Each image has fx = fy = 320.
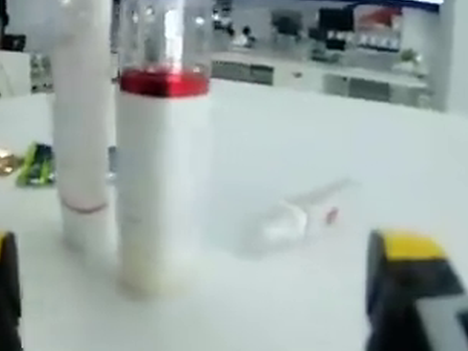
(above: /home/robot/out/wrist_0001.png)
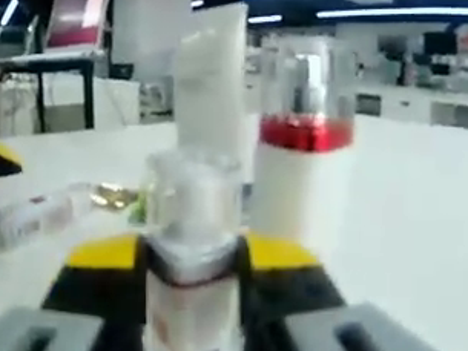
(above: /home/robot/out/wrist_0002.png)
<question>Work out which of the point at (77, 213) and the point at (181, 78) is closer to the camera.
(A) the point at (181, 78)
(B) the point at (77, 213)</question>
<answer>(A) the point at (181, 78)</answer>
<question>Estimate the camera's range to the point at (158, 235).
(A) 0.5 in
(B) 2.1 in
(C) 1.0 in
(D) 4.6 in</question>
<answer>(D) 4.6 in</answer>
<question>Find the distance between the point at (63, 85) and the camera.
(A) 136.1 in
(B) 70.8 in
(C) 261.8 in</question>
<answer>(B) 70.8 in</answer>
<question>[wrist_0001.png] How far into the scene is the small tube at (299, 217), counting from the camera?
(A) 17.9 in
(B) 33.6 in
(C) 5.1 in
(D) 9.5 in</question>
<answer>(D) 9.5 in</answer>
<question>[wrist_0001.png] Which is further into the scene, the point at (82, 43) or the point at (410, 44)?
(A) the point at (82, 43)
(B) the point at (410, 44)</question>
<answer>(B) the point at (410, 44)</answer>
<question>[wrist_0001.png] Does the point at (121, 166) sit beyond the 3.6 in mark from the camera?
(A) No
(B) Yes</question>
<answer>(B) Yes</answer>
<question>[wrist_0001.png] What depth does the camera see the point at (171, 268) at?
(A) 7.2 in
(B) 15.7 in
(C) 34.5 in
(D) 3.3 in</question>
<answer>(A) 7.2 in</answer>
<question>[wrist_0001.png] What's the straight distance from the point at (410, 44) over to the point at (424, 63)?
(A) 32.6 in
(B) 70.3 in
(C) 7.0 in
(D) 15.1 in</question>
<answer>(D) 15.1 in</answer>
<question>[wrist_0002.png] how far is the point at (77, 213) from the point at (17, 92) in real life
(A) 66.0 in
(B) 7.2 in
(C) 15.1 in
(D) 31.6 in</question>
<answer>(A) 66.0 in</answer>
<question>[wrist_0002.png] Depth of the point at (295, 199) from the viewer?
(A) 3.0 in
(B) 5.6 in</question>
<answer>(B) 5.6 in</answer>
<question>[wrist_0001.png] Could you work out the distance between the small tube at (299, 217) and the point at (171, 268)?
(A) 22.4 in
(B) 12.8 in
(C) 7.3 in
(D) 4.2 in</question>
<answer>(D) 4.2 in</answer>
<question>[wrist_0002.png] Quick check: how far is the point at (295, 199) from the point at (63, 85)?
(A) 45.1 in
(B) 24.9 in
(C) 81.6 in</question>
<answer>(C) 81.6 in</answer>
